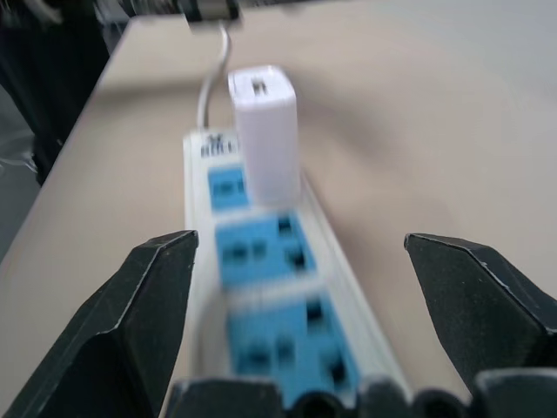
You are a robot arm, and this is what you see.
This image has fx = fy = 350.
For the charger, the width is 2.4 cm.
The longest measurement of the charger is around 5.9 cm.
